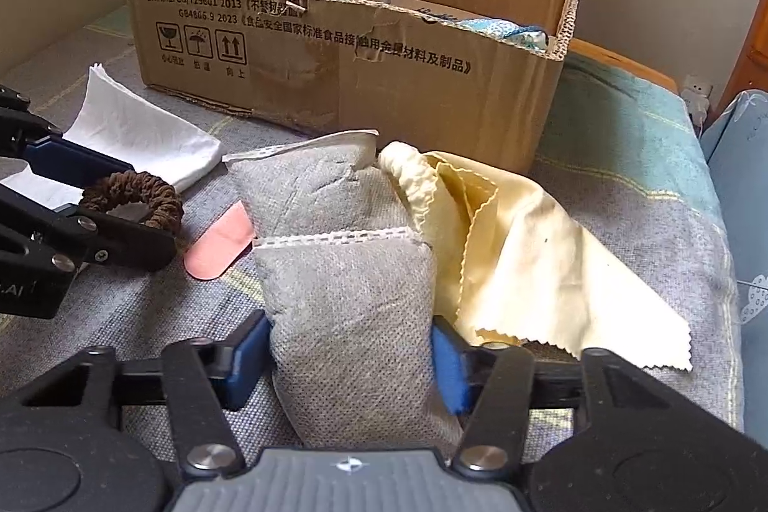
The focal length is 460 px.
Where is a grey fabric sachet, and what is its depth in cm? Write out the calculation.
Location: (345, 270)
Opposite edges: (270, 319), (433, 283)
Apparent span = √((433 - 270)² + (319 - 283)²) = 167 px
True span ≈ 5.5 cm
Depth = focal length × true span / apparent span = 460 × 5.5 / 167 = 15.1 cm
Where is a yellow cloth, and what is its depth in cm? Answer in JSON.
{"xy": [521, 273], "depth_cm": 17.5}
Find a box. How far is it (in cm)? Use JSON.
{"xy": [235, 32], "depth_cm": 22.8}
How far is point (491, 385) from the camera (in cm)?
7.8
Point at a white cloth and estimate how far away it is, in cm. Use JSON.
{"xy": [117, 124], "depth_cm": 23.0}
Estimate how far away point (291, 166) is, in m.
0.189
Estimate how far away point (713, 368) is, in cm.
15.2
